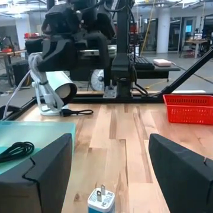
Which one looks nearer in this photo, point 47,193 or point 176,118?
point 47,193

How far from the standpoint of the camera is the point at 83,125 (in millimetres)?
651

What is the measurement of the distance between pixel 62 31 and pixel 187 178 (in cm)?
34.2

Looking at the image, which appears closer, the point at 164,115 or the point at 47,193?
the point at 47,193

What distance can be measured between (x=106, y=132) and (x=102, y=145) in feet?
0.242

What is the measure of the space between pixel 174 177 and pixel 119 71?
2.182ft

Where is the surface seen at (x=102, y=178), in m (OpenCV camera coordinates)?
(-0.009, 0.152, 0.403)

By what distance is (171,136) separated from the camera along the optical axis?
0.569m

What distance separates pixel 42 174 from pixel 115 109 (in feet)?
2.372

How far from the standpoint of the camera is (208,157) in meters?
0.469

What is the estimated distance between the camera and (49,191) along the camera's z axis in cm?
6.7

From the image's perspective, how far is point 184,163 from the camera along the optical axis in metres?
0.073

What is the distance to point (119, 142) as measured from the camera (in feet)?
1.766

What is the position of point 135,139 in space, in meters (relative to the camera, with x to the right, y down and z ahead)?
(0.083, 0.094, 0.555)

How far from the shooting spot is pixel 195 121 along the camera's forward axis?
25.15 inches

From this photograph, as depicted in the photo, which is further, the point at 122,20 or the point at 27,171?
the point at 122,20

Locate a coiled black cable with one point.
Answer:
(11, 154)

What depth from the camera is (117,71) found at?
0.727 metres
